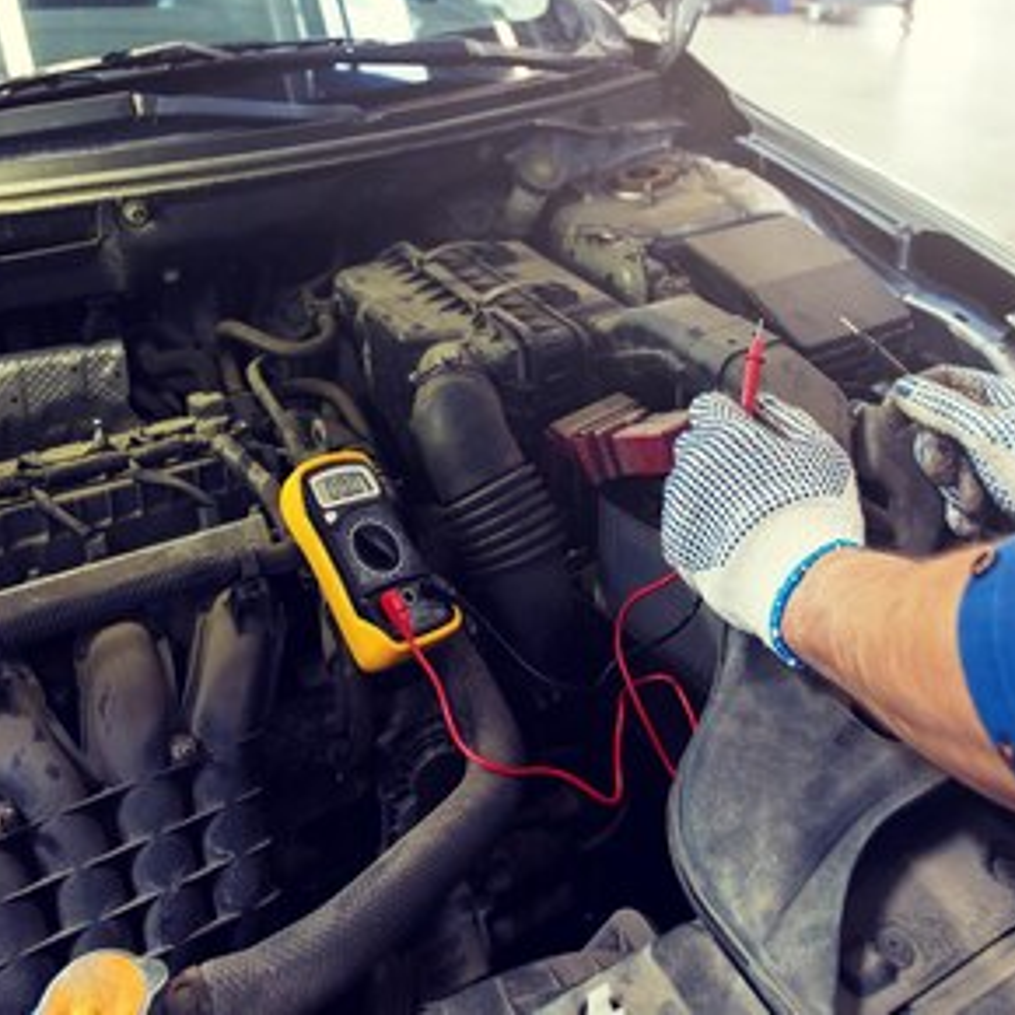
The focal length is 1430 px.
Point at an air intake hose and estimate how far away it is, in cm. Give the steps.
Pixel: (502, 526)
Endpoints: (435, 376), (568, 673)
Apparent size = sqrt((568 - 435)^2 + (673 - 376)^2) = 325 px
Physical size: about 20.8 cm
Depth = focal length * physical size / apparent size = 1430 * 20.8 / 325 = 91.5 cm
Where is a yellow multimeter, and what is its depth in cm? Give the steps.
Pixel: (362, 558)
Endpoints: (313, 460), (407, 656)
Apparent size = sqrt((407 - 313)^2 + (656 - 460)^2) = 217 px
Physical size: about 12.5 cm
Depth = focal length * physical size / apparent size = 1430 * 12.5 / 217 = 82.4 cm
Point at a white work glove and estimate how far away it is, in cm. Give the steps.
Pixel: (757, 509)
Endpoints: (750, 631), (764, 393)
Apparent size = sqrt((764 - 750)^2 + (631 - 393)^2) = 238 px
Physical size: about 12.7 cm
Depth = focal length * physical size / apparent size = 1430 * 12.7 / 238 = 76.3 cm
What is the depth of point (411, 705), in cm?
86.1
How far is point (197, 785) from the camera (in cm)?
79.5
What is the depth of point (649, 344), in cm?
98.4
